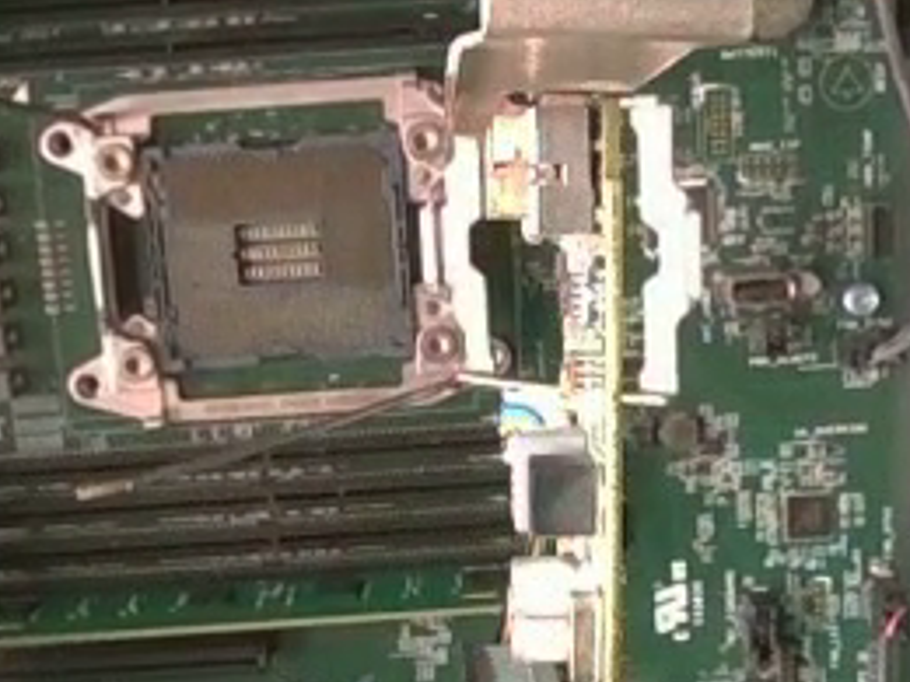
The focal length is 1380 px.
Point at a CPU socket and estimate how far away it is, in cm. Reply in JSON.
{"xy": [281, 271], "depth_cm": 31.7}
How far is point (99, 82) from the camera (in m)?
0.310
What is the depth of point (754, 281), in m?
0.314
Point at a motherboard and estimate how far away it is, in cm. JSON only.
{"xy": [110, 393], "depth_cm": 32.1}
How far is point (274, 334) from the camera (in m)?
0.320
